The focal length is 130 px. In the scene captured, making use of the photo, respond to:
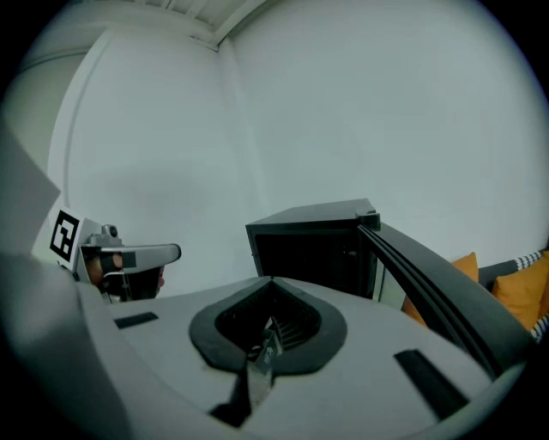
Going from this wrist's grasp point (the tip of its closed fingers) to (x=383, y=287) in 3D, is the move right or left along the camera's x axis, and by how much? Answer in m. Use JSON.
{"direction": "right", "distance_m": 0.194}

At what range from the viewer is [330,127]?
0.489 m

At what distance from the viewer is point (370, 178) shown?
17.93 inches

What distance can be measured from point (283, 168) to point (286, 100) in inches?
14.82

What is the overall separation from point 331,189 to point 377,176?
20.5cm

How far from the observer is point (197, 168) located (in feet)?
2.068

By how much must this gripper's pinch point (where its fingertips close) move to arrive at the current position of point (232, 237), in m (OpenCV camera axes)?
(-0.254, 0.083, 0.670)

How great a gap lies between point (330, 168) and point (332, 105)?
296mm

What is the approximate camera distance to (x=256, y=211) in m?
0.798

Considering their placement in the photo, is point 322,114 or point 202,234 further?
point 202,234

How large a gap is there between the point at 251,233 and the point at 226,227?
1.259 feet

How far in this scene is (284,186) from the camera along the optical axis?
2.307 ft

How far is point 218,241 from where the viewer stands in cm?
70.0

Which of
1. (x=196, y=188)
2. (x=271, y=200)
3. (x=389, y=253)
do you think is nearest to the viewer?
(x=389, y=253)

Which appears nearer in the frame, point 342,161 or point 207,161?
point 342,161

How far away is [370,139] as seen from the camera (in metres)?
0.412

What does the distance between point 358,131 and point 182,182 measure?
0.848 meters

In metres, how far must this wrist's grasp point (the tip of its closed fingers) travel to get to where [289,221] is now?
0.255

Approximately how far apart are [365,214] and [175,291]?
0.786 m

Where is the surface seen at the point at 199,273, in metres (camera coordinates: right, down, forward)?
(-0.397, 0.305, 0.592)

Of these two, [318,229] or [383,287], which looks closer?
[383,287]

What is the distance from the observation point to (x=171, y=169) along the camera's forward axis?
51.8cm

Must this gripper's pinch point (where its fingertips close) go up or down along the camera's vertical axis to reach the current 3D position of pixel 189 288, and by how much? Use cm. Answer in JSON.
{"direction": "down", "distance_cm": 31.5}

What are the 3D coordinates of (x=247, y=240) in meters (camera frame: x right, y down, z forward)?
(-0.186, 0.166, 0.859)

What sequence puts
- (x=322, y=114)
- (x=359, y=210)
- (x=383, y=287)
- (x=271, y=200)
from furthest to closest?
(x=271, y=200)
(x=322, y=114)
(x=359, y=210)
(x=383, y=287)

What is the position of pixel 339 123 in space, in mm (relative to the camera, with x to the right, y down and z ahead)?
(283, -405, 462)

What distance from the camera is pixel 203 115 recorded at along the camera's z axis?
64.3cm
